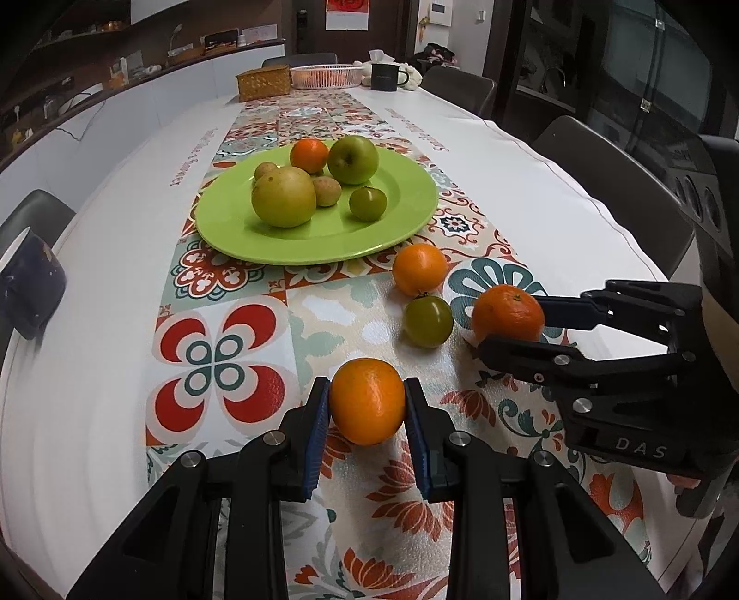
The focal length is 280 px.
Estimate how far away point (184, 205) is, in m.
0.252
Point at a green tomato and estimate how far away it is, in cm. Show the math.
Pixel: (428, 321)
Edges: (427, 295), (427, 348)
Size in the image = 348 - 295 = 53 px
Actual size ≈ 2.9 cm
Depth = focal length · actual size / size in the image = 280 · 2.9 / 53 = 15.3 cm
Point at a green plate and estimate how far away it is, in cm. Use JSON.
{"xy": [407, 208], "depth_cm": 22.1}
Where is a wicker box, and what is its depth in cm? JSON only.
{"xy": [263, 82], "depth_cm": 59.1}
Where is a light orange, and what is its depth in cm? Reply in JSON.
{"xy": [367, 402], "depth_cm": 10.1}
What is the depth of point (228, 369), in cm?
14.7
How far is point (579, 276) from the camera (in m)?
0.214
